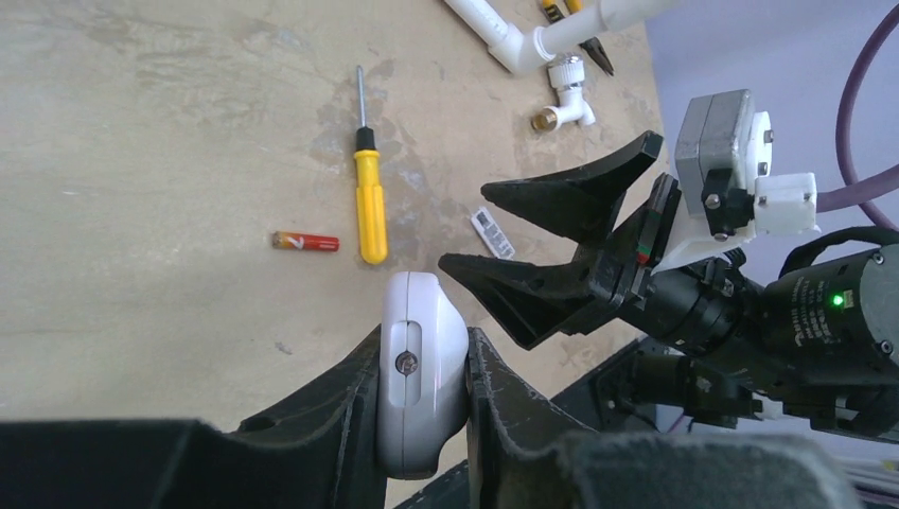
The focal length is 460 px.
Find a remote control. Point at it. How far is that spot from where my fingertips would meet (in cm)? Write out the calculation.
Where the fingertips would meet: at (431, 333), depth ≈ 14.8 cm
Remote control: at (421, 387), depth ≈ 10.3 cm
Forward = object depth - fingertip depth = 10.3 - 14.8 = -4.5 cm
Right of the fingertips ≈ 0.0 cm
Down from the fingertips ≈ 0.5 cm
Distance = √(forward² + right² + down²) = √((-4.5)² + 0.0² + 0.5²) = 4.5 cm
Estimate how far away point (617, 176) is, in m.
0.259
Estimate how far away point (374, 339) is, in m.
0.123
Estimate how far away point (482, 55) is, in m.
0.448
